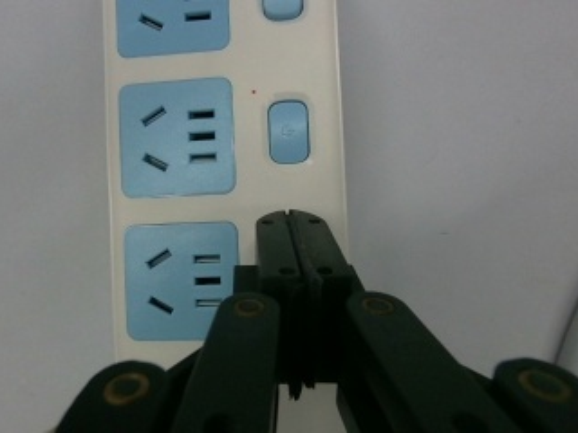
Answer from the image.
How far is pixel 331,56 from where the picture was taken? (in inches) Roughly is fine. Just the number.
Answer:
4
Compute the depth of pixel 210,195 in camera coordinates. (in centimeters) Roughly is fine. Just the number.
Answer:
11
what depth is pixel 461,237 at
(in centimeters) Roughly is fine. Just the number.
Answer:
14
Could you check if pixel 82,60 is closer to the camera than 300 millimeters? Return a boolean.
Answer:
true
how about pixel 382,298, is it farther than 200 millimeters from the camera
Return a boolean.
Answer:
false
